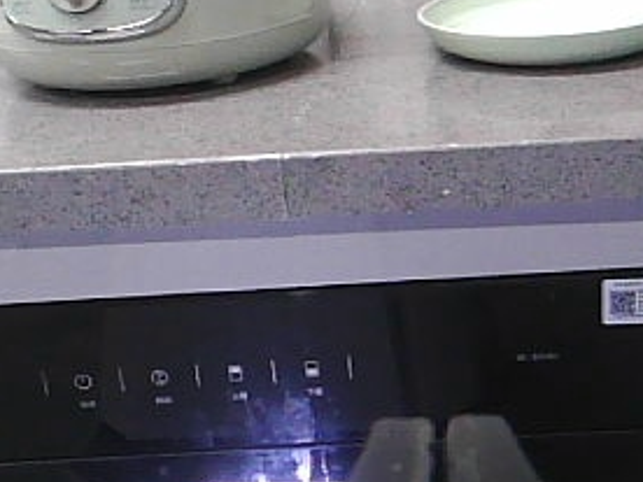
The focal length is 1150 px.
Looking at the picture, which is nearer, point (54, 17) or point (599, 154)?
point (599, 154)

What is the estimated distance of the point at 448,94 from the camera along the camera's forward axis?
73.6 cm

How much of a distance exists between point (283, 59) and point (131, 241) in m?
0.230

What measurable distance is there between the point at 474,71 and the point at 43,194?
293mm

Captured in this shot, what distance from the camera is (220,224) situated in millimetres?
684

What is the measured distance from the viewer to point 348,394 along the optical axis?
0.727 m

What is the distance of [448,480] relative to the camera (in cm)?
10.2

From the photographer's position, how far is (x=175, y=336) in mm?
723

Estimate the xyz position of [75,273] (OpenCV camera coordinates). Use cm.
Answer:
(-14.4, 1.9, 71.1)

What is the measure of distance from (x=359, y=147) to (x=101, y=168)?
145 millimetres

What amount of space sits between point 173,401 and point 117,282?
3.42 inches

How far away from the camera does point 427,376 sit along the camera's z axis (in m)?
0.716

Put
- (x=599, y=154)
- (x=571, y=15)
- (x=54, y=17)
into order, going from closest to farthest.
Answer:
(x=599, y=154) < (x=54, y=17) < (x=571, y=15)

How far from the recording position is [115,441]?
0.759 metres

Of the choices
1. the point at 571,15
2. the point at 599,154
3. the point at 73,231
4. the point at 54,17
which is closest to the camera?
the point at 599,154

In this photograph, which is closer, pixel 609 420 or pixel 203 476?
pixel 609 420

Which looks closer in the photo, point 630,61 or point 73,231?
point 73,231

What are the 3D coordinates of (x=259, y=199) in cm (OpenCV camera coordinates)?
(-3.5, -2.3, 66.4)

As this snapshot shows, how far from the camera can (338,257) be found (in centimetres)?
68.8

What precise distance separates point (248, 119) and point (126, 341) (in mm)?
154

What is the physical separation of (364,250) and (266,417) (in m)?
0.133

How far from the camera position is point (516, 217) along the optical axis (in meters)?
0.662

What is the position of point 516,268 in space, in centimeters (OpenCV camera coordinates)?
(11.4, 1.7, 67.8)
